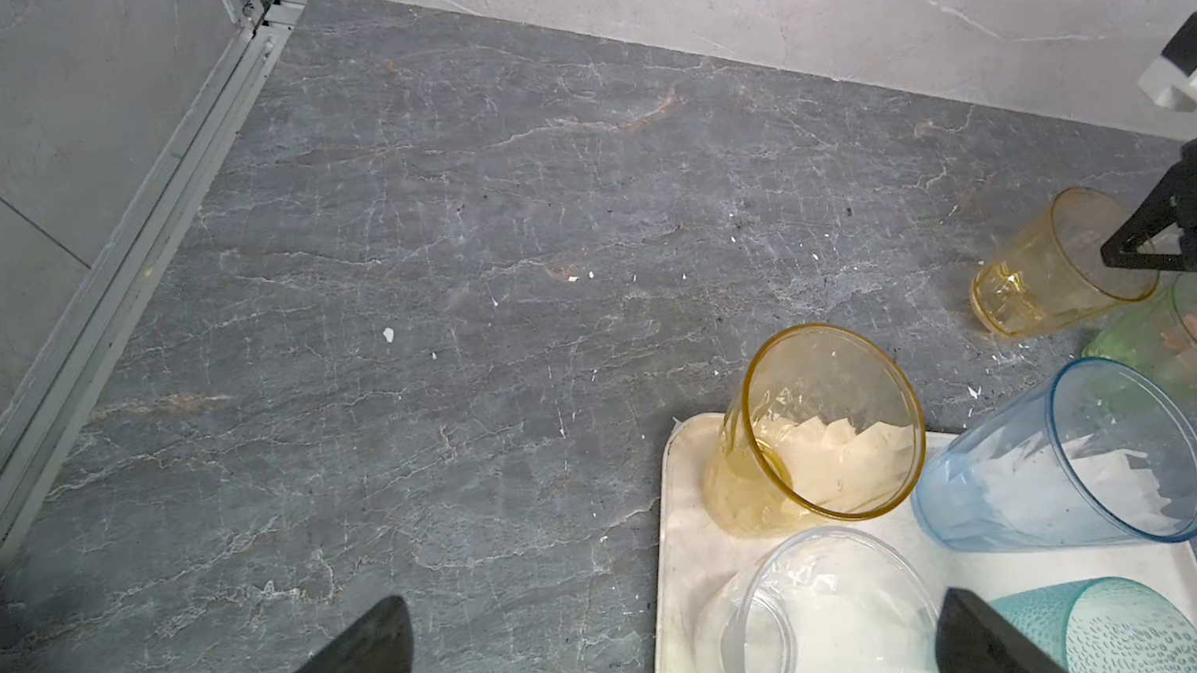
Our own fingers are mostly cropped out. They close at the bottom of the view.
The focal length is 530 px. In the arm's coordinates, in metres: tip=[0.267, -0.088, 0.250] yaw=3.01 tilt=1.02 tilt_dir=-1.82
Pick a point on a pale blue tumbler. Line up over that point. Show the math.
Pale blue tumbler: pixel (1058, 468)
Going straight down, the gripper lands at: (597, 657)
Offset right in the image: about 0.197 m
Offset up in the image: about 0.068 m
Image right, in the arm's axes = (cos(yaw), sin(yaw)) = (cos(3.01), sin(3.01)) = (-0.991, 0.131)
Image up, in the arm's axes = (-sin(yaw), cos(yaw)) = (-0.131, -0.991)
Move = offset right * image right + offset up * image up = 0.197 * (-0.991, 0.131) + 0.068 * (-0.131, -0.991) = (-0.204, -0.042) m
New position = tip + move = (0.267, -0.088) + (-0.204, -0.042) = (0.063, -0.130) m
Distance to move = sqrt((-0.204)^2 + (-0.042)^2) = 0.208 m
Lined up already (within 0.02 m)? 0.208 >= 0.02, so no
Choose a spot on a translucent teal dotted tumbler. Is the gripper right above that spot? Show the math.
Translucent teal dotted tumbler: pixel (1121, 639)
Going straight down, the gripper lands at: (597, 657)
Offset right in the image: about 0.223 m
Offset up in the image: about 0.004 m
Image right, in the arm's axes = (cos(yaw), sin(yaw)) = (cos(3.01), sin(3.01)) = (-0.991, 0.131)
Image up, in the arm's axes = (-sin(yaw), cos(yaw)) = (-0.131, -0.991)
Move = offset right * image right + offset up * image up = 0.223 * (-0.991, 0.131) + 0.004 * (-0.131, -0.991) = (-0.222, 0.025) m
New position = tip + move = (0.267, -0.088) + (-0.222, 0.025) = (0.045, -0.063) m
Distance to move = sqrt((-0.222)^2 + 0.025^2) = 0.223 m
Lined up (within 0.02 m)? 0.223 >= 0.02, so no
